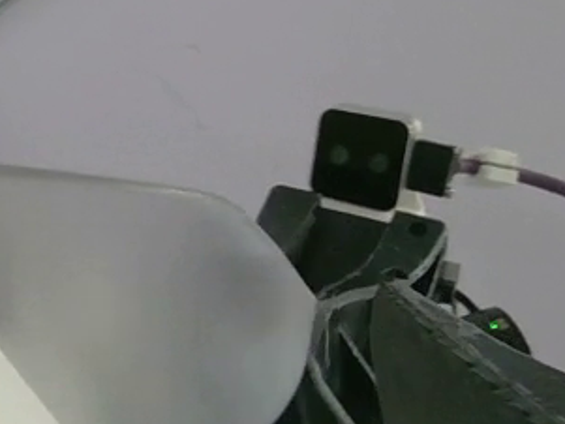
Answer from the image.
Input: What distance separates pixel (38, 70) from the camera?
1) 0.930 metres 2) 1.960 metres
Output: 1) 0.930 metres
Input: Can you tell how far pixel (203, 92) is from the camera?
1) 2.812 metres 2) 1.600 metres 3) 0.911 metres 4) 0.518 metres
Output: 3) 0.911 metres
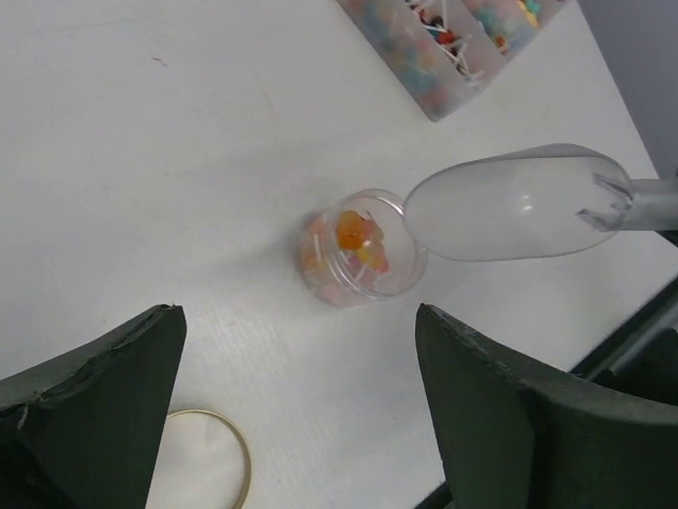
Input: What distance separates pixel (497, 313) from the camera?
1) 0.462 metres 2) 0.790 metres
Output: 1) 0.462 metres
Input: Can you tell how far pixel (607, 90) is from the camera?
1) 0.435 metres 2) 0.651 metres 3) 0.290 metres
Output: 2) 0.651 metres
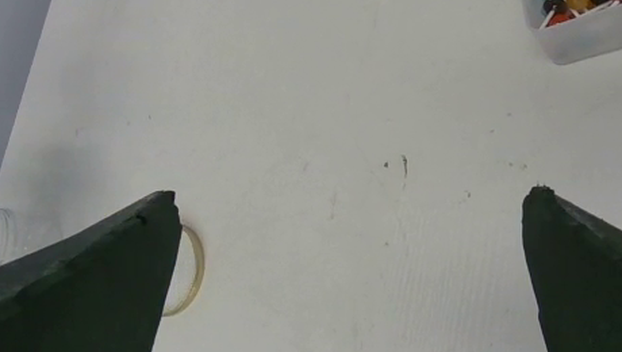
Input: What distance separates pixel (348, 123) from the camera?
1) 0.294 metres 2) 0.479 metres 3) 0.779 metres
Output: 2) 0.479 metres
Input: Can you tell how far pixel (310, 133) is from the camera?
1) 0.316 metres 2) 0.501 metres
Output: 2) 0.501 metres
